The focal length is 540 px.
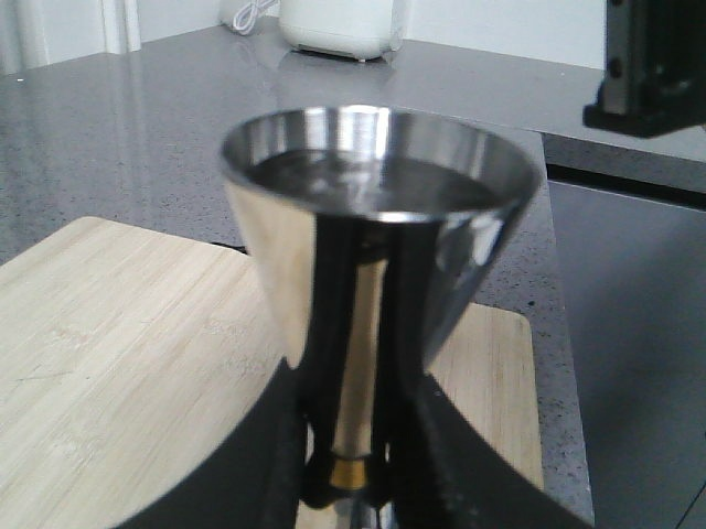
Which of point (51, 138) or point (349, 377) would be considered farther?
point (51, 138)

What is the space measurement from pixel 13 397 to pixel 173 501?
194 mm

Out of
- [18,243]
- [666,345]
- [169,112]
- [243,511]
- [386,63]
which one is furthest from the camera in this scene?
[386,63]

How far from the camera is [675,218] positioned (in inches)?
26.40

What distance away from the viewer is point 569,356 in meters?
0.306

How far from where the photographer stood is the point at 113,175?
44.4cm

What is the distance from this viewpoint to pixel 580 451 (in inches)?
9.71

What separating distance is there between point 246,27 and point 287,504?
107.5 centimetres

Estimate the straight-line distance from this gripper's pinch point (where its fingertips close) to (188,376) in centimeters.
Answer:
14.1

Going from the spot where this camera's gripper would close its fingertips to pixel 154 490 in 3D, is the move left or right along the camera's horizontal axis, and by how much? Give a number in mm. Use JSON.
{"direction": "left", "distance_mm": 68}

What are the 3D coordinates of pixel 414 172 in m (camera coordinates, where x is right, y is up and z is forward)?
(0.012, 0.013, 0.104)

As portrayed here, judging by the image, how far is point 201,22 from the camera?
1025mm

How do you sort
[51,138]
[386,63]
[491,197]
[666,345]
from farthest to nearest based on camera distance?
[386,63]
[666,345]
[51,138]
[491,197]

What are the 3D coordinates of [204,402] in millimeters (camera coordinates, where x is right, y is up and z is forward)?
(-61, -66, 224)

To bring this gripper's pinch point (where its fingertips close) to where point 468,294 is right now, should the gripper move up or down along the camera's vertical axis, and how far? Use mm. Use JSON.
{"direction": "up", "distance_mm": 25}

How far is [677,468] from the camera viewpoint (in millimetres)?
816

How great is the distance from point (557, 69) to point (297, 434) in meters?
1.174

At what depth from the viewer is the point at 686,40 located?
0.111 m

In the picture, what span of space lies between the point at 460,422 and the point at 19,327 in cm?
23.8

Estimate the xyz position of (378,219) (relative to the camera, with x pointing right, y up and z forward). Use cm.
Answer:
(0.3, 0.3, 6.2)

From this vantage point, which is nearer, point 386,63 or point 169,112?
point 169,112

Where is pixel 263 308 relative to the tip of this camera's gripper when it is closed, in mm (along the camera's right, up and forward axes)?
(-47, -1, 167)

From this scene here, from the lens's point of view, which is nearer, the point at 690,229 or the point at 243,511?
the point at 243,511

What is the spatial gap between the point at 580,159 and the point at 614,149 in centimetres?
4.0

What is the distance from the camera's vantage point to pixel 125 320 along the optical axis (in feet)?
0.865

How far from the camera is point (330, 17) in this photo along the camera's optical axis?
89.6cm

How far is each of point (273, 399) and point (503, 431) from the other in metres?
0.167
